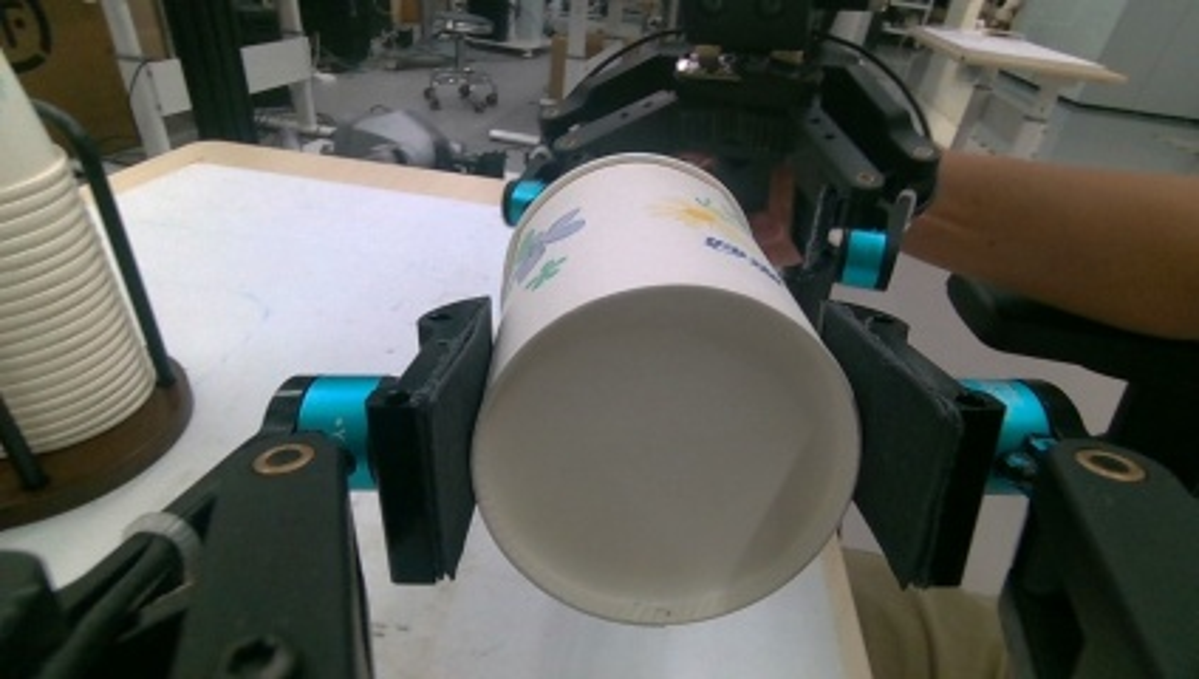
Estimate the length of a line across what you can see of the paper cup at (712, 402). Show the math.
True size ≈ 4.7 cm
Endpoints: (494, 361), (855, 430)
Size in the image = sqrt((855 - 494)^2 + (430 - 361)^2) = 368 px
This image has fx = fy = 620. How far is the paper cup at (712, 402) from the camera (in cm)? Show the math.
Depth = focal length * true size / size in the image = 620 * 4.7 / 368 = 7.9 cm
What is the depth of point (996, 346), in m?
0.340
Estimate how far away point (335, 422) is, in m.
0.079
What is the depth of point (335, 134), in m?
2.024
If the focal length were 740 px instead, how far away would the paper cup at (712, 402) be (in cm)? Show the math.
Depth = focal length * true size / size in the image = 740 * 4.7 / 368 = 9.5 cm
